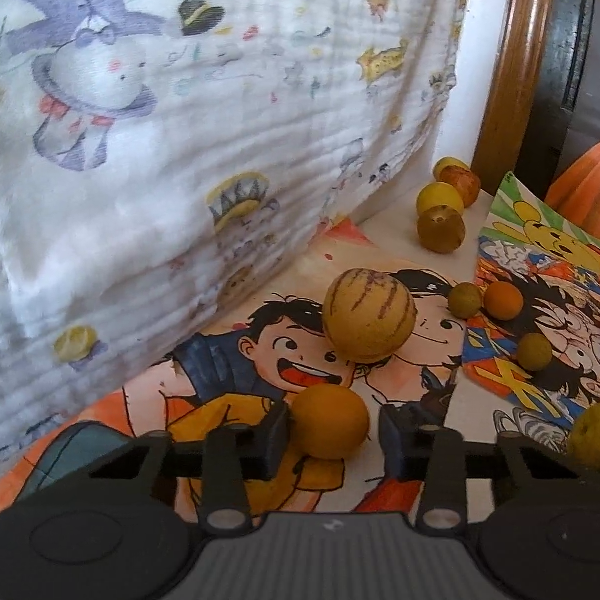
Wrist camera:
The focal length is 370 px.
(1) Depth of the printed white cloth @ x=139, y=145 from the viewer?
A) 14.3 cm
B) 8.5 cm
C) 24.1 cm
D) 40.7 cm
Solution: B
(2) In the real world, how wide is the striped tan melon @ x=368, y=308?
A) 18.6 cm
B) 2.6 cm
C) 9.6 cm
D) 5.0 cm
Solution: D
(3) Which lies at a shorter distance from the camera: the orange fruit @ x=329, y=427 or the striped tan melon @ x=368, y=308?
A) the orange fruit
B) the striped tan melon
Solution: A
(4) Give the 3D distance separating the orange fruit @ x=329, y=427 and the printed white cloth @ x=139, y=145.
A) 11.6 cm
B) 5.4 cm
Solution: A
